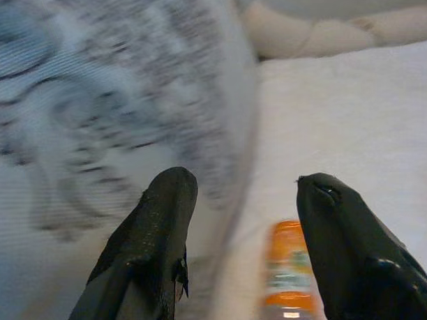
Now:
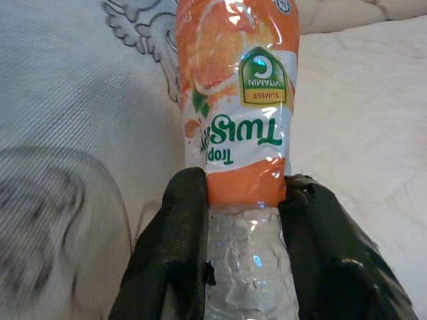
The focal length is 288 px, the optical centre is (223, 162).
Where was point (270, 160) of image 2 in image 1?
moved
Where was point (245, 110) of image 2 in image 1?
out of view
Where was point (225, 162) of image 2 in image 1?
moved
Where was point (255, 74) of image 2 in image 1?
out of view
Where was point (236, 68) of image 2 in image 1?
out of view
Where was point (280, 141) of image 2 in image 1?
moved
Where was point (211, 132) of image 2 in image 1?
moved
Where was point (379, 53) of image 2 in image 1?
[374, 82]
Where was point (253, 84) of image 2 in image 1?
out of view
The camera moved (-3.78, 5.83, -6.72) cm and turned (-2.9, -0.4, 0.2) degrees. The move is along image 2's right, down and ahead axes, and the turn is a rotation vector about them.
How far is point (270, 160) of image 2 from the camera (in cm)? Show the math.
Match in image 1: it moved, so can't triangulate
Depth by eye ≈ 8.8 cm
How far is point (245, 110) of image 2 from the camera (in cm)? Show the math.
Match in image 1: out of view, so can't triangulate
Depth by eye ≈ 9.1 cm
